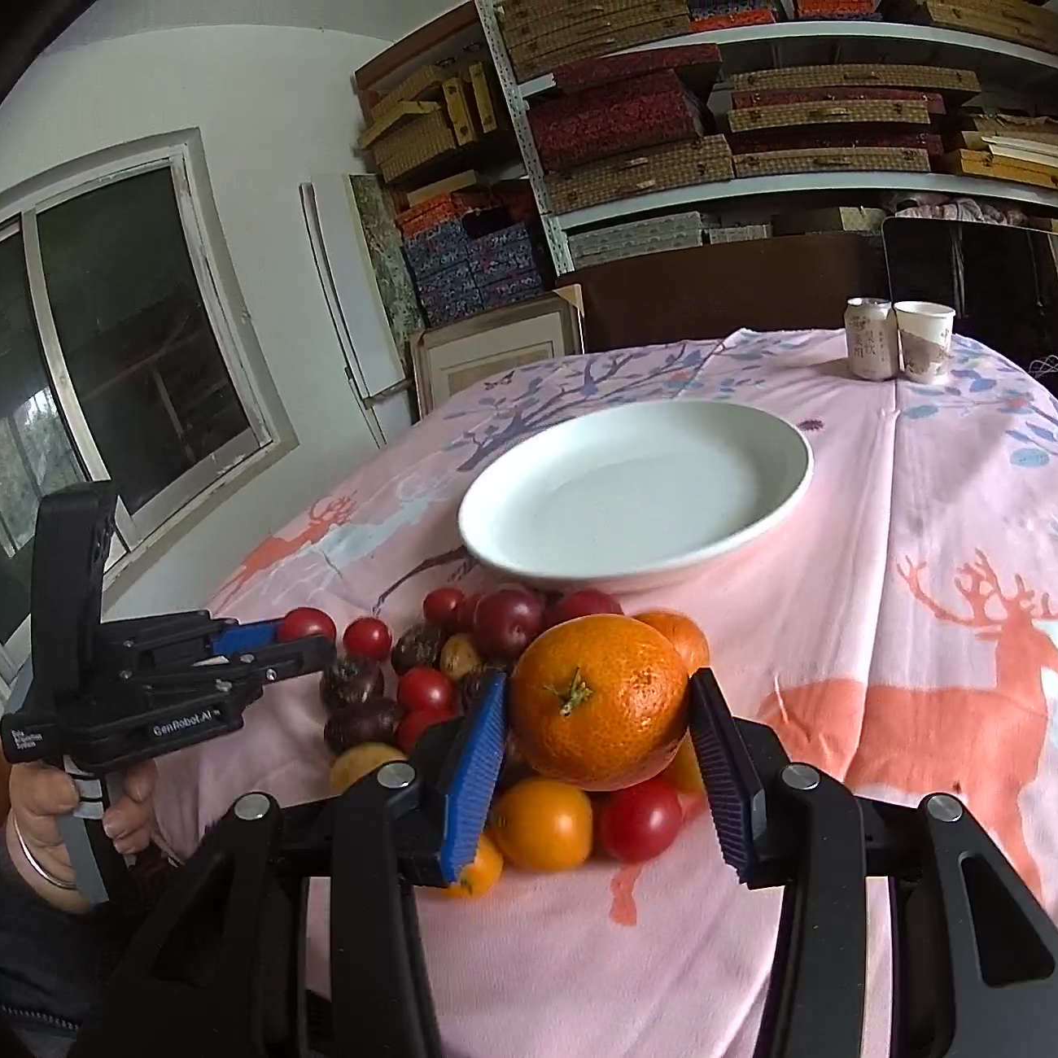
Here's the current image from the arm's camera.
Sweeping a sheet leftward across the whole view, which ends up covered last: the dark fruit at x=418, y=644 or the paper cup at x=924, y=325?
The dark fruit.

Measuring how far the glossy orange fruit at x=595, y=703 is from the dark fruit at x=418, y=644, with the tape's end hooked on the glossy orange fruit at x=595, y=703, which way does the tape run across the photo: right or left?
Left.

If air were blown at the paper cup at x=924, y=325 from the photo's middle outward, which way would the paper cup at x=924, y=325 be pushed, right or left?
Right.

Consider two claims. First: the paper cup at x=924, y=325 is farther from the lens than the glossy orange fruit at x=595, y=703. Second: the glossy orange fruit at x=595, y=703 is farther from the lens than the paper cup at x=924, y=325. Which one is correct, the second claim or the first claim?
The first claim.

Comparing closeness to the camera, which of these claims is a mistake: the dark fruit at x=418, y=644 is nearer or the paper cup at x=924, y=325 is nearer?
The paper cup is nearer.

